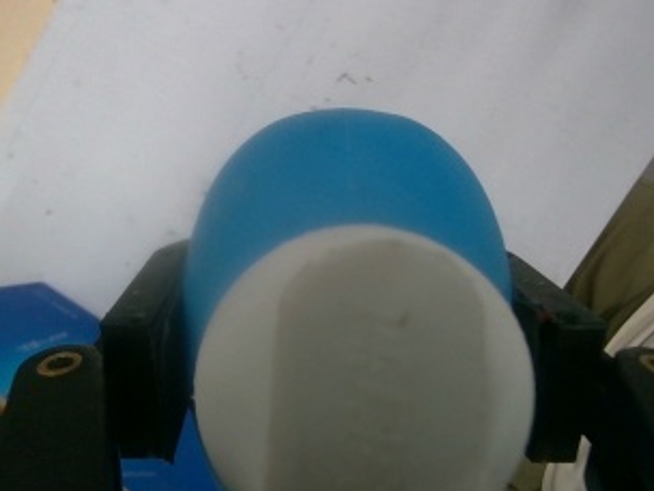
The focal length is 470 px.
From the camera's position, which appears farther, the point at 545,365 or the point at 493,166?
the point at 493,166

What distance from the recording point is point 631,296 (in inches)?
20.32

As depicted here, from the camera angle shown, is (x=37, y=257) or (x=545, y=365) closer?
(x=545, y=365)

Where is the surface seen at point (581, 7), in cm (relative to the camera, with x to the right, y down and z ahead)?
(20.2, -19.0, 38.8)

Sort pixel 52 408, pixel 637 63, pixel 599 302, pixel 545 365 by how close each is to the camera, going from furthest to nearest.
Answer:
pixel 599 302 > pixel 637 63 > pixel 545 365 > pixel 52 408

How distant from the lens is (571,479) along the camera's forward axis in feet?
1.653

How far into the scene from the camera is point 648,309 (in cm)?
50.0

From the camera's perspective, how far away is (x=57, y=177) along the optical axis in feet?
1.331

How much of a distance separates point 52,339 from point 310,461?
345 millimetres

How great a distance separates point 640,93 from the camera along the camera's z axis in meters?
0.390

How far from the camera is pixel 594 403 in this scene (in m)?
0.078

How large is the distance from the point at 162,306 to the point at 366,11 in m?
0.381

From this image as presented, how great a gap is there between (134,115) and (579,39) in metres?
0.376

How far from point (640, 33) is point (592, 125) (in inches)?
3.10

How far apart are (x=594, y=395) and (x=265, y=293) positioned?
5.6 cm

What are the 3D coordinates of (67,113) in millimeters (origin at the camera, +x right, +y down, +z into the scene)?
(-235, -120, 402)

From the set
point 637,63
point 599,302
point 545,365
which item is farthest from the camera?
point 599,302

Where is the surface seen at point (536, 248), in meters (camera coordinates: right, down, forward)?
(0.170, 0.003, 0.398)

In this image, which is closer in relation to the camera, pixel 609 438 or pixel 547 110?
pixel 609 438

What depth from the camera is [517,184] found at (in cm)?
39.6

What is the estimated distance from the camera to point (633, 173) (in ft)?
1.290

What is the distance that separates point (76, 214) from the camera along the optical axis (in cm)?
40.7

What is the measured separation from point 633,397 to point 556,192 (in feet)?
1.195
